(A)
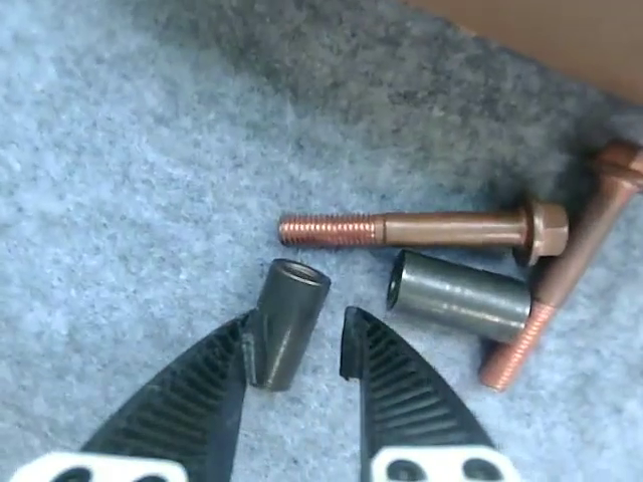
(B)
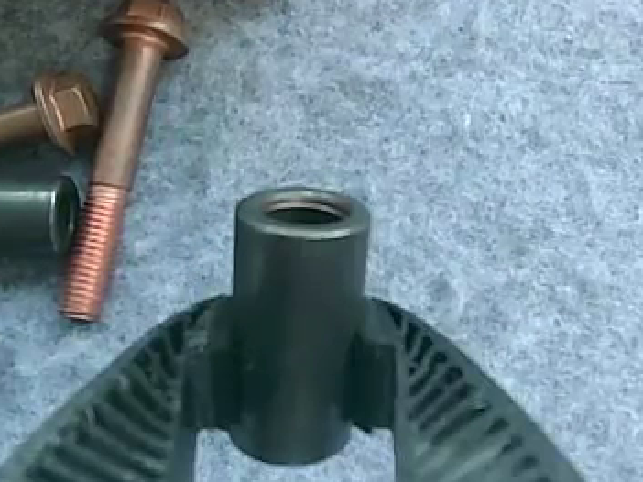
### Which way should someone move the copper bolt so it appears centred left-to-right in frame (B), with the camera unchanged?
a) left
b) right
b)

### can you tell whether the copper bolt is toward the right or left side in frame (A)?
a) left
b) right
b)

